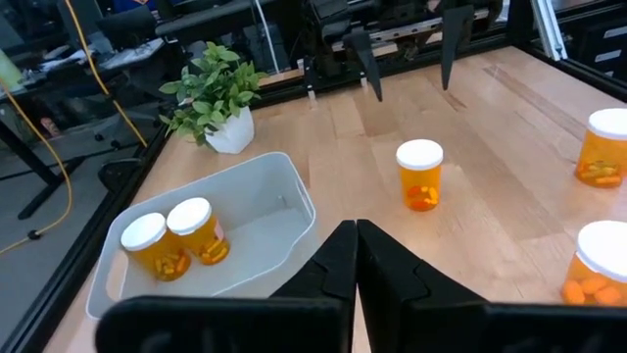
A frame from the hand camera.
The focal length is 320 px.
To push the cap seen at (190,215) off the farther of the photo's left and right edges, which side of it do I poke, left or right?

Left.

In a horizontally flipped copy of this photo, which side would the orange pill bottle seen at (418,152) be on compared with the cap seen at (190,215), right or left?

Left.

